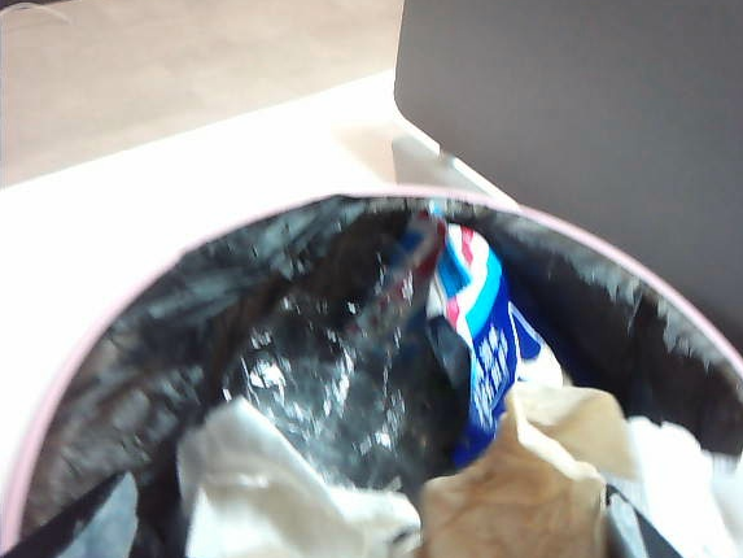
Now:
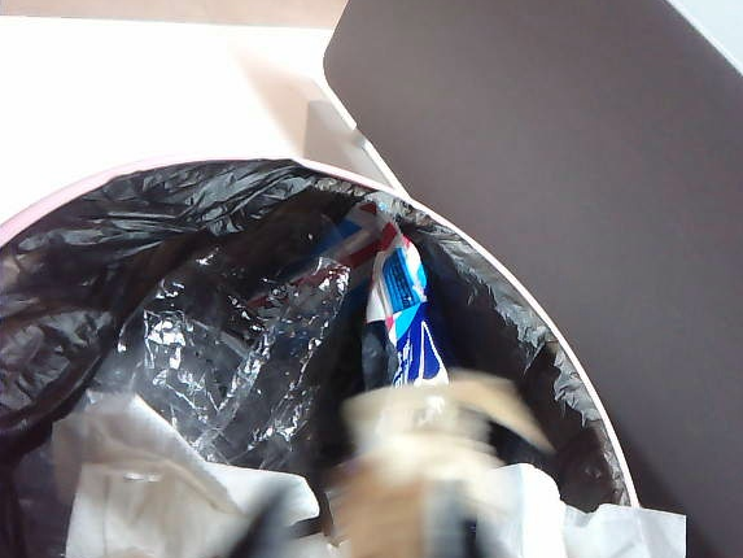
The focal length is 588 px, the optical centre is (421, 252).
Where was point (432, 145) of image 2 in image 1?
[514, 140]
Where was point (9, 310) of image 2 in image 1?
[116, 385]
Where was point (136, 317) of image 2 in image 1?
[236, 368]
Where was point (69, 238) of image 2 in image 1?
[156, 314]
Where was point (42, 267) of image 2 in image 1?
[138, 344]
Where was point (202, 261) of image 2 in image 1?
[286, 305]
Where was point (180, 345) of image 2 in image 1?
[282, 384]
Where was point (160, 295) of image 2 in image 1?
[256, 345]
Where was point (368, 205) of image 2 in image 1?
[423, 213]
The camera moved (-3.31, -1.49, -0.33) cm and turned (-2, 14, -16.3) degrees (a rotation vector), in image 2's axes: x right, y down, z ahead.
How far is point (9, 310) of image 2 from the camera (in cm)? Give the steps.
In image 1: (116, 385)
Lens distortion: small
Corrected for the turn = (116, 385) rotated by (2, -14, 16.3) degrees = (-123, 257)
Disparity in x = -123 - 9 = -132 px
Pixels from centre = -123 - 421 = -544 px
Depth = (focal length * move right - pixels from centre * move ahead) / disparity = (588 * (-3.31) - (-544) * (-0.33)) / (-132) = (-1946.28 - 179.52) / (-132) = -2125.8 / (-132) = 16.1 cm
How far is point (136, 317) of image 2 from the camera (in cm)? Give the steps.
In image 1: (236, 368)
Lens distortion: small
Corrected for the turn = (236, 368) rotated by (2, -14, 16.3) degrees = (38, 275)
Disparity in x = 38 - 136 = -98 px
Pixels from centre = 38 - 421 = -383 px
Depth = (focal length * move right - pixels from centre * move ahead) / disparity = (588 * (-3.31) - (-383) * (-0.33)) / (-98) = (-1946.28 - 126.39) / (-98) = -2072.67 / (-98) = 21.1 cm
